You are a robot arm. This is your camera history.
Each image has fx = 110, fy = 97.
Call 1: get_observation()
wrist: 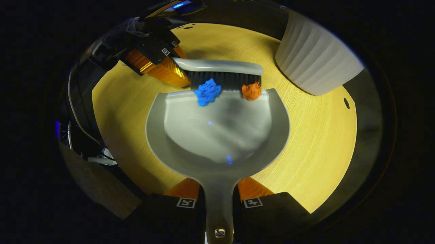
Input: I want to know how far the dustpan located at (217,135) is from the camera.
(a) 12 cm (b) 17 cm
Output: (b) 17 cm
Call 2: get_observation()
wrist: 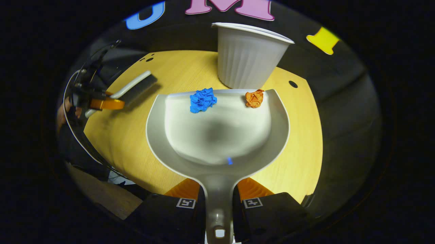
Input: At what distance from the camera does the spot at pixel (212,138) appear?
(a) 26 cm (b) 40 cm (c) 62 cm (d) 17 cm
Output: (d) 17 cm
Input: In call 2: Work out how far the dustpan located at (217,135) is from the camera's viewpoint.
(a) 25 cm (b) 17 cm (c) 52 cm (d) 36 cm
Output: (b) 17 cm
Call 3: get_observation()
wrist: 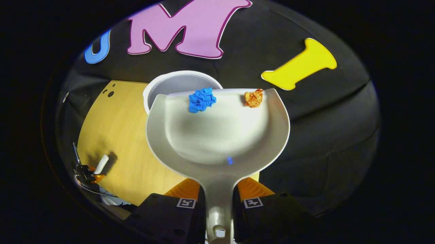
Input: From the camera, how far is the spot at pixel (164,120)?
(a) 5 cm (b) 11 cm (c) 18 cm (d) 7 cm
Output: (c) 18 cm
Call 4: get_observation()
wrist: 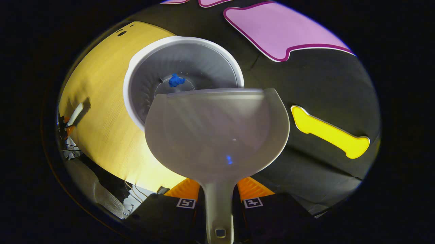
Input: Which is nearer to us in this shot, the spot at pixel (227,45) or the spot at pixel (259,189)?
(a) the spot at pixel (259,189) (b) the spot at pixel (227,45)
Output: (a) the spot at pixel (259,189)
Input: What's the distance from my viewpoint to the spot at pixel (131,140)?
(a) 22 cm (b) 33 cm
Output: (b) 33 cm
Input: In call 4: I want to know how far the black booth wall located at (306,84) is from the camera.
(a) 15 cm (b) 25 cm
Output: (a) 15 cm
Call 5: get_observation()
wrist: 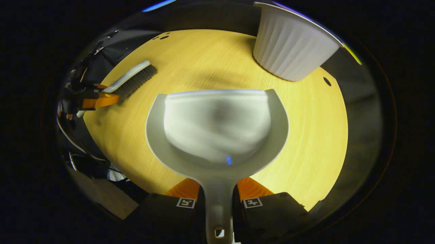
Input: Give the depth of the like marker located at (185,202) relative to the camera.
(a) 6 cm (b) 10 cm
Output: (a) 6 cm
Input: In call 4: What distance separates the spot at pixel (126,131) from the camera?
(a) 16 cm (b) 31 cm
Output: (b) 31 cm
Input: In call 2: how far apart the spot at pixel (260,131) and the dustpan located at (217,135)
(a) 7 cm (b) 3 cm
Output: (a) 7 cm
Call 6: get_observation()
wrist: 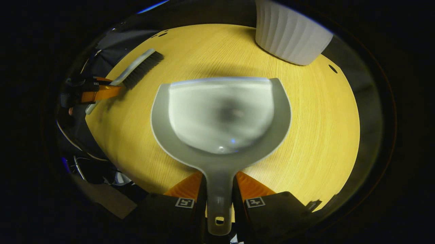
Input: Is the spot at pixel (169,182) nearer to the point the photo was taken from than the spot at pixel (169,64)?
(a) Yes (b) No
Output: (a) Yes
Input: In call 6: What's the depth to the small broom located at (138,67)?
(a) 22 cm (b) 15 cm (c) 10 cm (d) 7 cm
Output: (a) 22 cm
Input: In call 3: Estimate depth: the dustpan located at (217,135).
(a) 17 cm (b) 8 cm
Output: (a) 17 cm
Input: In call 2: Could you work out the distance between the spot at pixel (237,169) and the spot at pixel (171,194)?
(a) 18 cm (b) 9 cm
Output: (b) 9 cm
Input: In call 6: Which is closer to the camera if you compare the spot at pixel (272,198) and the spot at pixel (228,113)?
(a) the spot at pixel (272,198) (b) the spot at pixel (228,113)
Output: (a) the spot at pixel (272,198)
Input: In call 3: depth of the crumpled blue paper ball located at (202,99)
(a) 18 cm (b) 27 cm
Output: (a) 18 cm
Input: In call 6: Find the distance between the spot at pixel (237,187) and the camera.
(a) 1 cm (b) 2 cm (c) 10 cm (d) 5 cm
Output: (c) 10 cm
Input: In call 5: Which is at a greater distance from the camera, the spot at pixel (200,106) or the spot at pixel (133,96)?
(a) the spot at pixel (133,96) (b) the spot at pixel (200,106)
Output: (a) the spot at pixel (133,96)
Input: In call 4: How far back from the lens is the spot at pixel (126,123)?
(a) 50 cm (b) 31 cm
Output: (b) 31 cm
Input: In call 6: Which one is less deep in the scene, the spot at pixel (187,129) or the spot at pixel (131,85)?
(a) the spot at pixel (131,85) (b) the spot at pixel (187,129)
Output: (b) the spot at pixel (187,129)
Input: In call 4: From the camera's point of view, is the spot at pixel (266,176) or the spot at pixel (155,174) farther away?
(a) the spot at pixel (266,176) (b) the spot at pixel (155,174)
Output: (a) the spot at pixel (266,176)
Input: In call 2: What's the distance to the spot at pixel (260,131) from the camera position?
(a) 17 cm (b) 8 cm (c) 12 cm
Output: (a) 17 cm
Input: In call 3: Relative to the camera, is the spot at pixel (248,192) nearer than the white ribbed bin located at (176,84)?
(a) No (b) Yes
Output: (b) Yes
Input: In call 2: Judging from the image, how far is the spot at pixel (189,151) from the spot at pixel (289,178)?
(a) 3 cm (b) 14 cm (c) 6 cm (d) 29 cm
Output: (d) 29 cm
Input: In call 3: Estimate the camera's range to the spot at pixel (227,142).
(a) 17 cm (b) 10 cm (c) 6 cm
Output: (a) 17 cm
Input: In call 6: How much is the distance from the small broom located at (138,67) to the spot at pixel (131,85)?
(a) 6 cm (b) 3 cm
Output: (a) 6 cm
